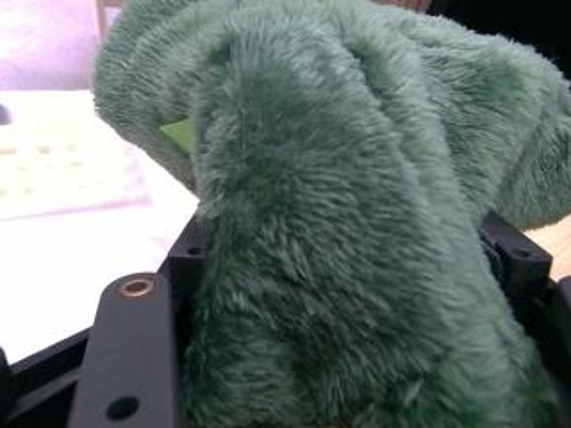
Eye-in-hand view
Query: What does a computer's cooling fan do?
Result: It moves air to carry heat away from the components.
Query: Please compute the straight-line distance between the spot at x=20, y=168 and the cloth at x=341, y=222.
Result: 250 mm.
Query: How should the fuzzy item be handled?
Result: Grip it gently, without pulling the fabric.
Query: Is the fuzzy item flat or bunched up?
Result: It is bunched up, with folds in its surface.
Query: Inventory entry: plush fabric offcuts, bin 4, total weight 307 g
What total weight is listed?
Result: 307 g
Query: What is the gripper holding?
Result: It is holding a fuzzy green item that looks like a plush toy or soft cloth.
